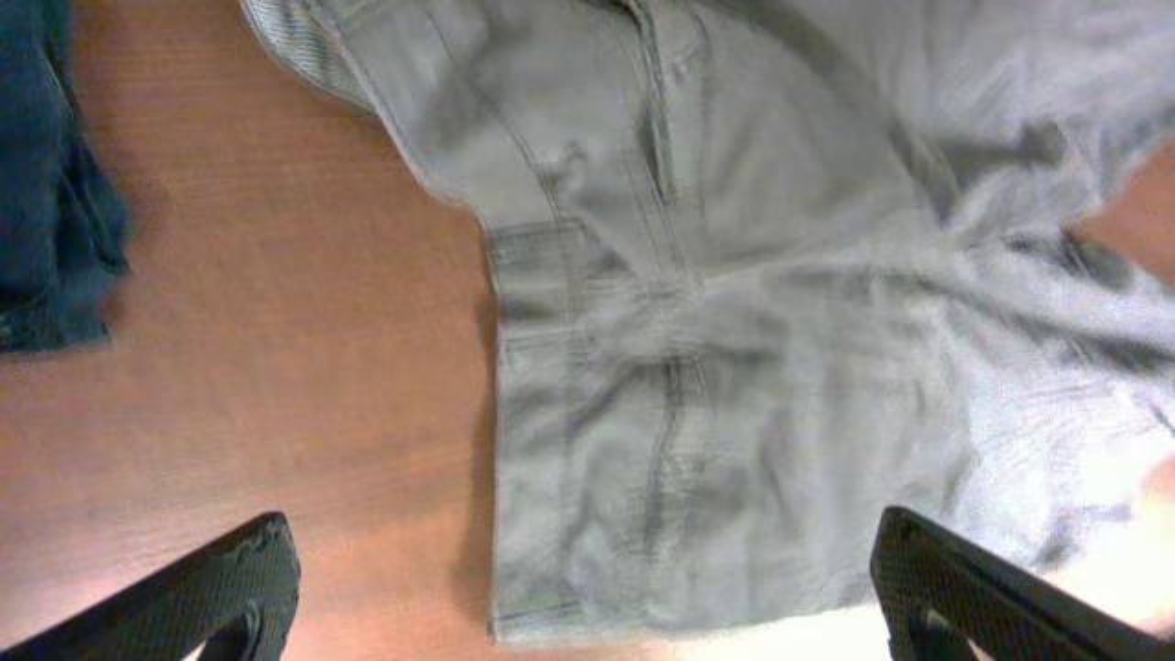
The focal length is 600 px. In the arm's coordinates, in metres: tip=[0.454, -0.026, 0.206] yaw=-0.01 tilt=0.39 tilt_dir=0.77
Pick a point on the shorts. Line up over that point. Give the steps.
Shorts: pixel (772, 314)
Spot straight below the gripper: (468, 320)
Offset right in the picture ≈ 0.176 m
Offset up in the picture ≈ -0.003 m
Picture right, in the arm's axes = (cos(yaw), sin(yaw)) = (cos(-0.01), sin(-0.01)) = (1.000, -0.010)
Picture up, in the arm's axes = (-sin(yaw), cos(yaw)) = (0.010, 1.000)
Move = offset right * picture right + offset up * picture up = 0.176 * (1.000, -0.010) + (-0.003) * (0.010, 1.000) = (0.176, -0.005) m
Goal = tip + move = (0.454, -0.026) + (0.176, -0.005) = (0.630, -0.031) m
Distance to move = sqrt(0.176^2 + (-0.005)^2) = 0.176 m
Lined up already (within 0.02 m)? 0.176 >= 0.02, so no
